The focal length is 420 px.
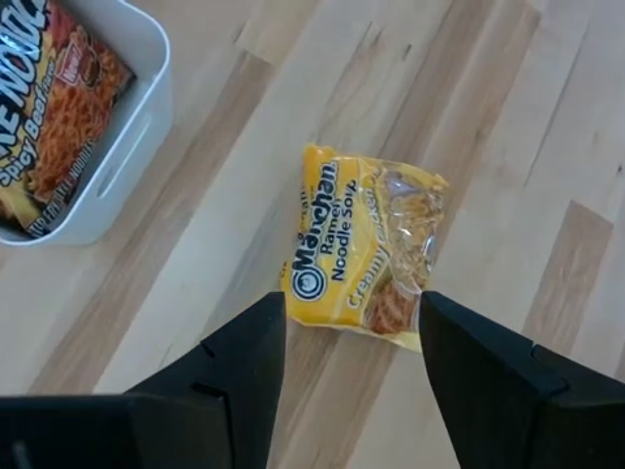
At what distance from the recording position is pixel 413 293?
0.904 ft

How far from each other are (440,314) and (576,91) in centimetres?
38.1

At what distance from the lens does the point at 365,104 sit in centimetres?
33.5

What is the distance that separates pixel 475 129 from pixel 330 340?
210 mm

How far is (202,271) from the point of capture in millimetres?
293

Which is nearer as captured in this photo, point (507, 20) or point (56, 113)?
point (56, 113)

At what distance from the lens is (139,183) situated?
29.6 centimetres

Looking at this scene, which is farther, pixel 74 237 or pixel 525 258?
pixel 525 258

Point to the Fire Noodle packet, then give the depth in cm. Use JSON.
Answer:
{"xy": [4, 111], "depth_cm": 20.2}

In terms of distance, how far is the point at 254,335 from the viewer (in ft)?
0.260

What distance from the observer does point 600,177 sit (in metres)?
0.365

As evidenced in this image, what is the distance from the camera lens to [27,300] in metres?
0.271

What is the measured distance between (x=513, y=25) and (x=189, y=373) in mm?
422

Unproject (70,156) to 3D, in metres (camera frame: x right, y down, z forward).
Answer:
(-0.140, -0.045, 0.243)

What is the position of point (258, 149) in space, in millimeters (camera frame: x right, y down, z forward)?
(-40, -63, 314)

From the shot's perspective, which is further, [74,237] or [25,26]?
[74,237]

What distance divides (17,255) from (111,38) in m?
0.152

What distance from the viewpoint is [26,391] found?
262 mm
